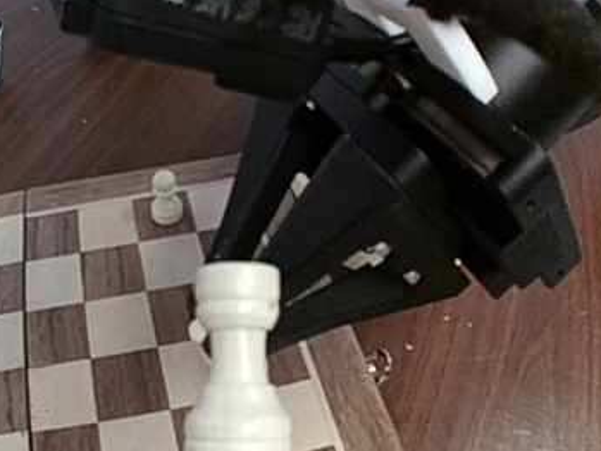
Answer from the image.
Give me the range from the camera to the spot at column 169, row 71. Measure in metres. Leave out the unit.
=> 0.429
Distance from camera to the spot at column 92, row 203: does it exceed 0.4 m? Reply YES or NO.
=> NO
For the spot at column 488, row 300 and the spot at column 229, row 379, whose distance to the camera is larger?
=> spot at column 488, row 300
please estimate depth for the spot at column 324, row 389
Measure in metres. Leave out the unit.
=> 0.234
Tell me the distance between the camera and the spot at column 324, row 396. Measure in metres. Leave out the unit.
=> 0.231
What depth does the camera see the spot at column 353, row 221 at (metres)? Leave out the unit.
=> 0.135
So how far is the spot at column 324, row 389 from the spot at column 229, row 379 (metres)? Leave out the unit.
=> 0.154
What's the straight distance from the spot at column 488, row 300 over to the spot at column 324, row 396 (metres)? Leave out the unit.
=> 0.119
